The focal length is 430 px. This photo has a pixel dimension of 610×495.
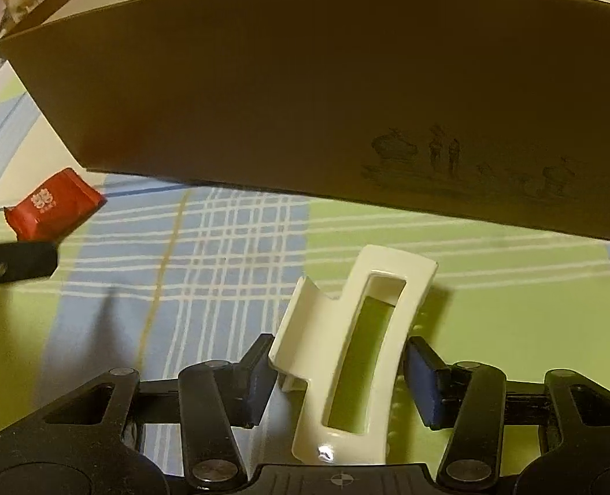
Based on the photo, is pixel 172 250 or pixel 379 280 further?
pixel 172 250

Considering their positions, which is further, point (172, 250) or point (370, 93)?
point (172, 250)

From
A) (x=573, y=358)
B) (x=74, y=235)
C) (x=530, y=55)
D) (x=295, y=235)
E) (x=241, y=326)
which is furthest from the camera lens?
(x=74, y=235)

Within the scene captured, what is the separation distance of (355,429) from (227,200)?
0.142m

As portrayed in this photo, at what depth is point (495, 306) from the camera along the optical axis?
0.168 metres

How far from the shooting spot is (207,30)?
0.482ft

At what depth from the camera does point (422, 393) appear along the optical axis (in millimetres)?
107

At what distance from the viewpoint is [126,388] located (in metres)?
0.082

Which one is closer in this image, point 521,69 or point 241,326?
point 521,69

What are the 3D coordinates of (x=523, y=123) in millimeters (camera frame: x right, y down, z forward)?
(78, -45, 137)

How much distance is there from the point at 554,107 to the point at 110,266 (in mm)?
228

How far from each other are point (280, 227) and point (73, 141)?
0.158 m

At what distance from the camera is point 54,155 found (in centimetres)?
30.6

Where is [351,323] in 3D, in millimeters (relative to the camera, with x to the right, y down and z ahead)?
(15, 25, 138)

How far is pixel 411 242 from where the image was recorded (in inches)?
7.66

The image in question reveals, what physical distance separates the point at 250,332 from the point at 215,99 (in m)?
0.104

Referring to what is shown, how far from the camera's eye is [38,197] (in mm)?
242

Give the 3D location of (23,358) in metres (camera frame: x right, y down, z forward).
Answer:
(-0.163, 0.063, 0.205)

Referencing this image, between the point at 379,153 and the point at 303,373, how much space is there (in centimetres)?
9.6

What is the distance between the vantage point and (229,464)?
0.201 feet

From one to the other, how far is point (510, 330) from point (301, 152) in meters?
0.120

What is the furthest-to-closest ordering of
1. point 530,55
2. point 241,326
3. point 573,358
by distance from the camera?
point 241,326 → point 573,358 → point 530,55

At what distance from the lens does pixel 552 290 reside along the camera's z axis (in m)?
0.165
